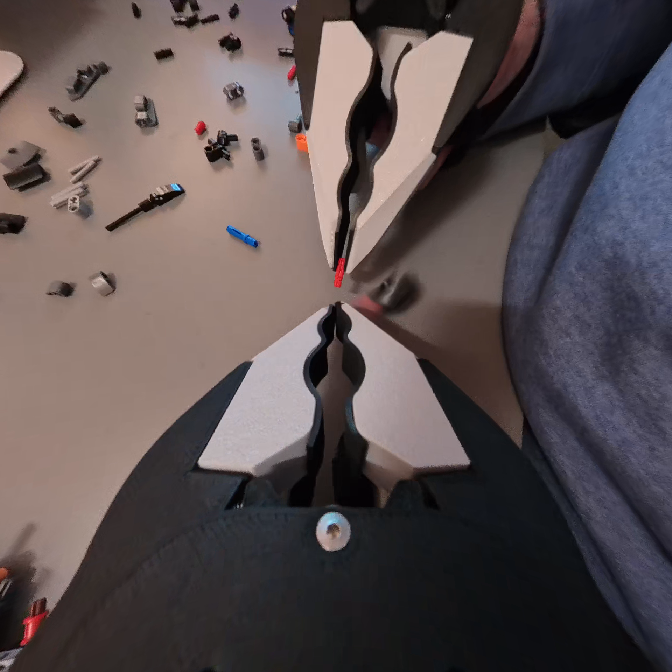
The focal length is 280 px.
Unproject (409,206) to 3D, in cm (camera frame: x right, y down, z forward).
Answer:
(5.3, -9.3, 20.2)

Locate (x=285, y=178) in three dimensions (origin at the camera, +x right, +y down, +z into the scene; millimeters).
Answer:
(-38, -119, 213)

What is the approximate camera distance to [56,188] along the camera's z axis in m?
0.21

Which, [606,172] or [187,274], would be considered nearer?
[606,172]

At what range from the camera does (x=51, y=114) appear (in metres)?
0.23

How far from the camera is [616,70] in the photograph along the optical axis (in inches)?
7.41

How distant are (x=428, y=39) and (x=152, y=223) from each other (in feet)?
0.64

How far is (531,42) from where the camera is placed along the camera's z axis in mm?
157

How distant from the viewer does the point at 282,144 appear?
8.85 inches

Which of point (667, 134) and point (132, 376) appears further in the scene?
point (132, 376)

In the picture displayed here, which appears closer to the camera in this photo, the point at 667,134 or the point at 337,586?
the point at 337,586

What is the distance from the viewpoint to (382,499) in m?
0.14

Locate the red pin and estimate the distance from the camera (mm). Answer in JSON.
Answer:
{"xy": [338, 277], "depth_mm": 152}

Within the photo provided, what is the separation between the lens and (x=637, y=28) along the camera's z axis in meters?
0.17

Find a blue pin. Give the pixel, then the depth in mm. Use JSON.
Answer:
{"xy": [242, 236], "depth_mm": 189}

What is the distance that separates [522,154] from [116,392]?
1.064 feet

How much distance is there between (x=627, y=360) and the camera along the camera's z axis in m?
0.11

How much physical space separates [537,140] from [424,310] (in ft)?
0.59

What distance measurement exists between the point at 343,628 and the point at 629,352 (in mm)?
135
